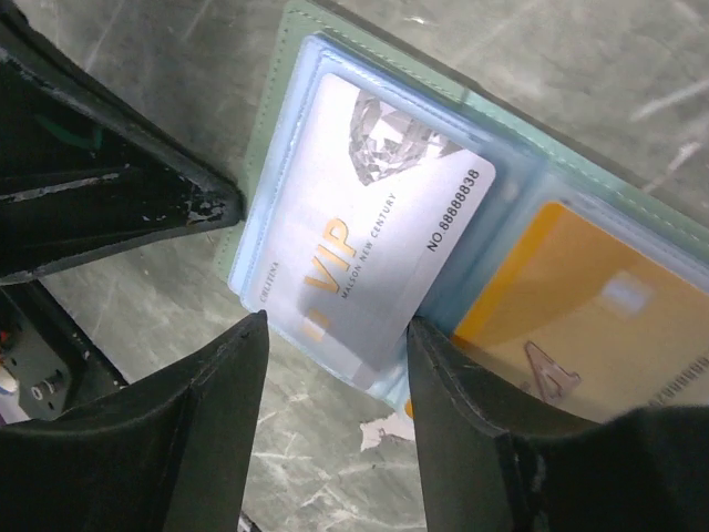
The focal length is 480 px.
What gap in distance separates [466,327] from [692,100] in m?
0.07

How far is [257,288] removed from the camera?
17.2 centimetres

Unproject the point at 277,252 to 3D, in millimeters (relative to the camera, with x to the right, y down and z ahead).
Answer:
(-26, -5, 160)

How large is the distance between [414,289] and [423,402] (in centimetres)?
3.9

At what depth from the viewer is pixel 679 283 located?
10.7 centimetres

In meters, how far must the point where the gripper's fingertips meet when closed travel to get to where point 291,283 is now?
0.02

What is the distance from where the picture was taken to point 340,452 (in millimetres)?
197

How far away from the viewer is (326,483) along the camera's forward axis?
209mm

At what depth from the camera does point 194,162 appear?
153 mm

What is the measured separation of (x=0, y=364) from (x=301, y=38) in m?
0.34

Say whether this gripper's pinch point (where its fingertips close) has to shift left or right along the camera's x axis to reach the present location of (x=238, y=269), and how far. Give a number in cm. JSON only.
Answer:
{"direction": "left", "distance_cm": 3.8}

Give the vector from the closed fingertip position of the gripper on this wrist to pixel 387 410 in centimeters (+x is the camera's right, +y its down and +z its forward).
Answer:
(1.8, 3.5, 2.7)

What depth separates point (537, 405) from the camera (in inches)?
3.09

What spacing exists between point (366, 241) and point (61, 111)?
0.297ft

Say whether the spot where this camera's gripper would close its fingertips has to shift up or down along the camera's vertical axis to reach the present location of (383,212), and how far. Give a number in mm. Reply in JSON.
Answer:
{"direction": "up", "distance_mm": 33}

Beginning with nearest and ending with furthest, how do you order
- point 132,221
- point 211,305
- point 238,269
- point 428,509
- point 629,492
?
point 629,492 < point 428,509 < point 132,221 < point 238,269 < point 211,305

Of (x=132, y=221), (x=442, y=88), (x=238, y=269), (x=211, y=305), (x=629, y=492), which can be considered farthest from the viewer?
(x=211, y=305)

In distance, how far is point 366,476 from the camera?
0.637 ft

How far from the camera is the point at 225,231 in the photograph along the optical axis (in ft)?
0.61

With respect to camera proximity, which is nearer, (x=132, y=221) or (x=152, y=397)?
(x=152, y=397)

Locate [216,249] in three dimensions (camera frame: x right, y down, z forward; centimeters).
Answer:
(-5.6, -0.7, 19.3)

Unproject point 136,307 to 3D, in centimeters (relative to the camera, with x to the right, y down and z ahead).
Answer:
(-10.8, 2.1, 23.8)

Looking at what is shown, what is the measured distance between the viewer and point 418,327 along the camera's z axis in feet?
0.42

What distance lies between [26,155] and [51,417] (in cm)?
25.3

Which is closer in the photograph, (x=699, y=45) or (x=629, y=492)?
(x=629, y=492)

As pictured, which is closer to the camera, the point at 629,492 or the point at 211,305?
the point at 629,492

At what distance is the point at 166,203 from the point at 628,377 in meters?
0.14
